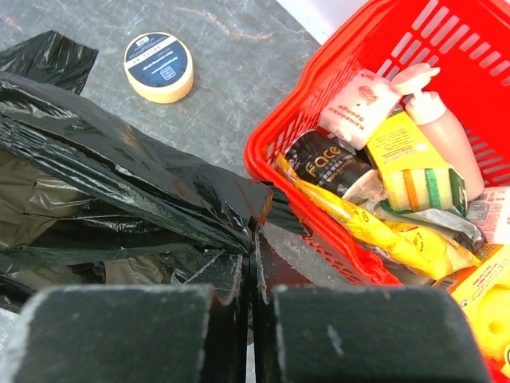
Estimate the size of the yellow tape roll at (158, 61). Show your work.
True size: about 11.0 cm
Edge pixels: (158, 32), (158, 102)
Size in the image = 102 - 32 = 70 px
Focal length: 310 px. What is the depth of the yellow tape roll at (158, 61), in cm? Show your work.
Distance = focal length * true size / size in the image = 310 * 11.0 / 70 = 48.7 cm
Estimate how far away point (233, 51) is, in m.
0.55
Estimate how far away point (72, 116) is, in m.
0.11
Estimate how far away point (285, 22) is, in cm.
56.8
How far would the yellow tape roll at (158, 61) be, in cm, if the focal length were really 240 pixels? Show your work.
Distance = focal length * true size / size in the image = 240 * 11.0 / 70 = 37.7 cm
